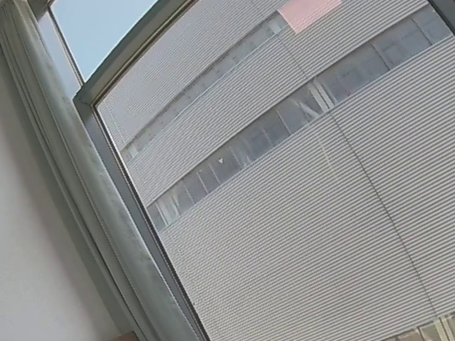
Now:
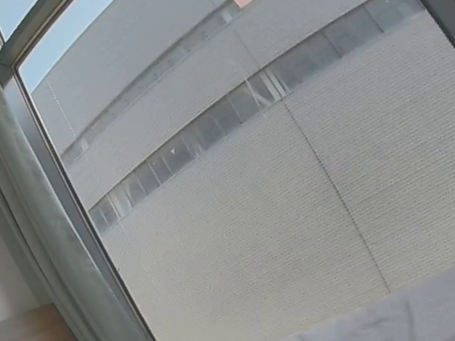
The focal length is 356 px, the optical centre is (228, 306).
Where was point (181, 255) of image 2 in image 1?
[254, 297]
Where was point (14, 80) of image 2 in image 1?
[95, 119]
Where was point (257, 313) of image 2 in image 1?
out of view
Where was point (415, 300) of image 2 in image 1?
out of view
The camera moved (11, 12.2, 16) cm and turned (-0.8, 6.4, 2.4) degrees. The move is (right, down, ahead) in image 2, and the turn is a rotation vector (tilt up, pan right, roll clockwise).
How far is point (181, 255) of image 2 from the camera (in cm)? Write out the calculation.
Same point in image 1: (254, 297)
Lens distortion: small
With the camera's turn undone = (254, 297) rotated by (0.8, -6.4, -2.4) degrees = (214, 292)
Parallax in y = 292 − 255 = 37 px
Pixels from centre = 292 − 306 = -14 px
Depth = (focal length × move down − pixels from centre × move ahead) / parallax = (356 × 12.2 − (-14) × 16) / 37 = (4343.2 − (-224)) / 37 = 4567.2 / 37 = 123.4 cm
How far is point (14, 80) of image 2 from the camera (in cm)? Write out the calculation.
Same point in image 1: (95, 119)
Lens distortion: too large to triangulate
Estimated depth ≈ 132.8 cm
